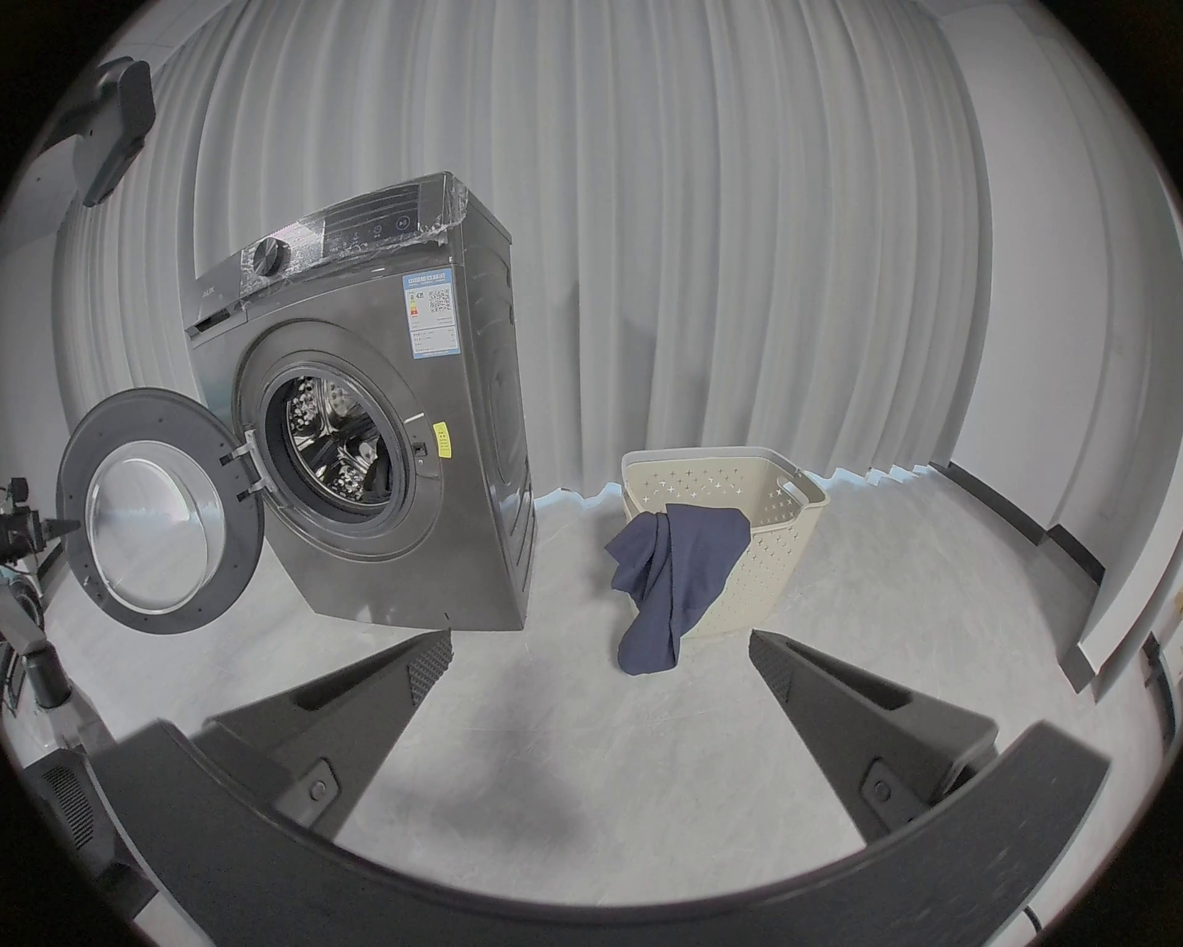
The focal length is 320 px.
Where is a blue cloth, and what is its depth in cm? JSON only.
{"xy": [675, 557], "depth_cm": 45.9}
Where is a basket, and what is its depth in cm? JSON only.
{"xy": [782, 504], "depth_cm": 65.8}
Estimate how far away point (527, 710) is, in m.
0.520
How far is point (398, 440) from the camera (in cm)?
44.3
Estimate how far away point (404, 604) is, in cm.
61.2
